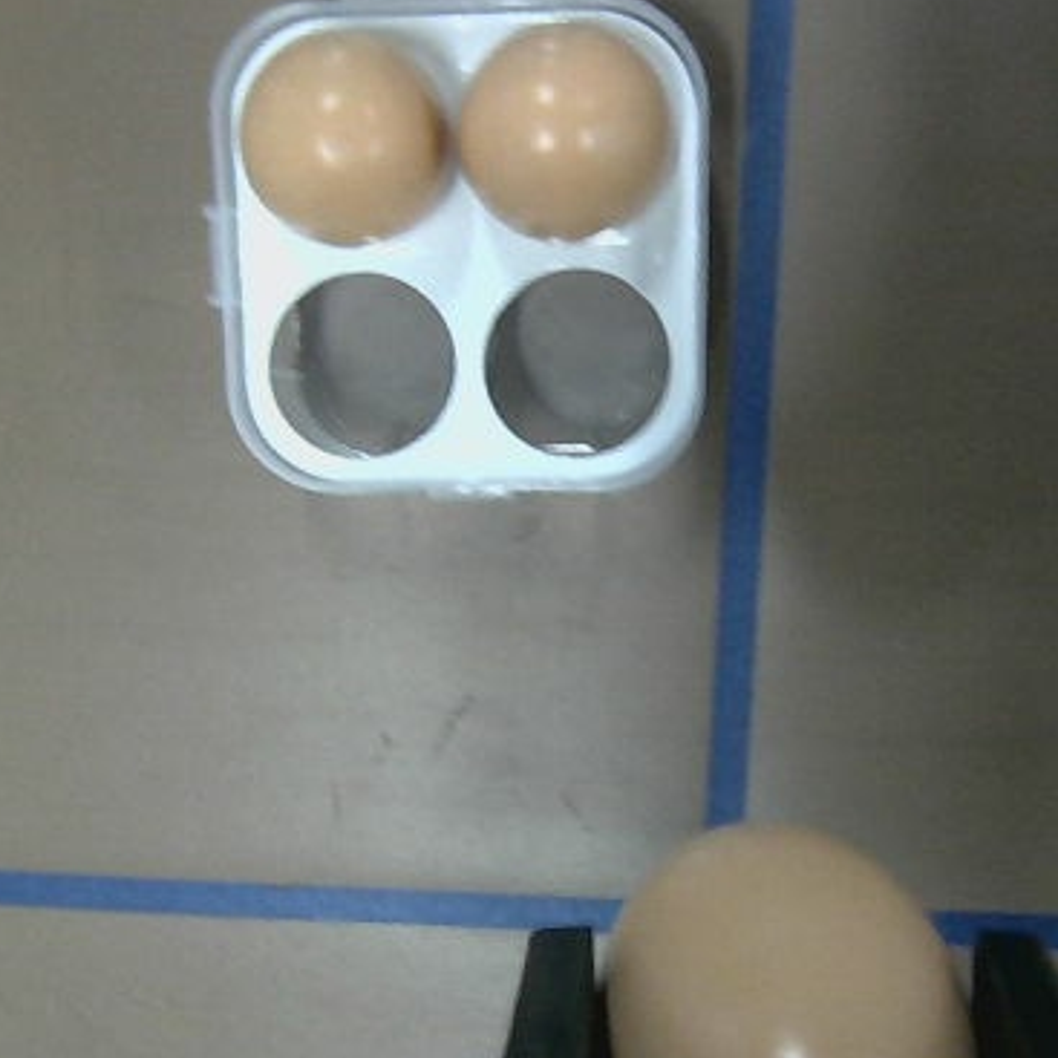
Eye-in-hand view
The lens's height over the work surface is 31.5 cm.
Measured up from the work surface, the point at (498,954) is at 0.0 cm.
